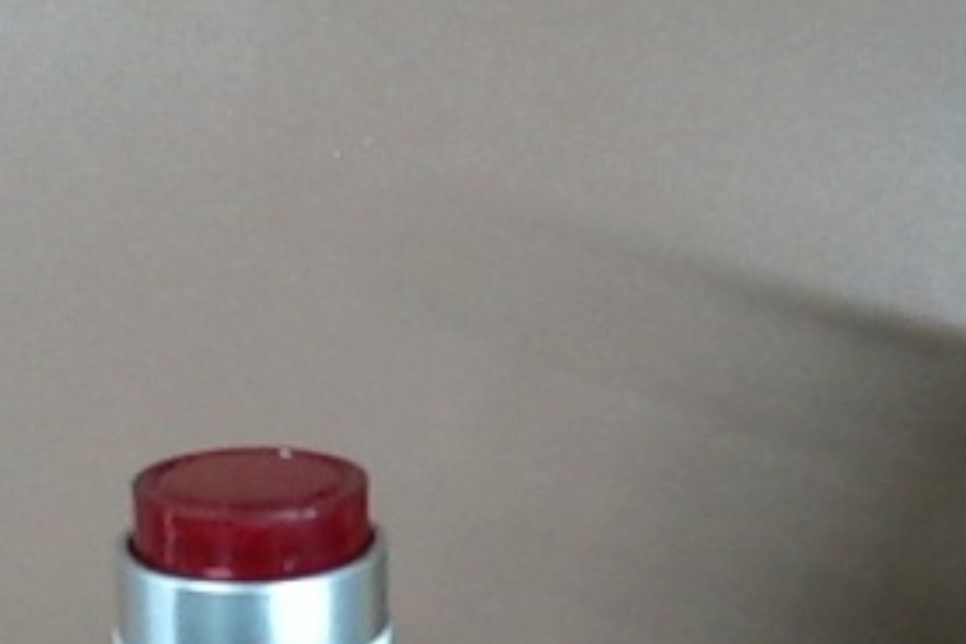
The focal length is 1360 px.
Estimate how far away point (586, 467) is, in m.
0.426
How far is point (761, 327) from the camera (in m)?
0.415
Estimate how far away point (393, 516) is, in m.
0.431
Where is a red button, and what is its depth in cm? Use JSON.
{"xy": [264, 512], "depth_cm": 12.7}
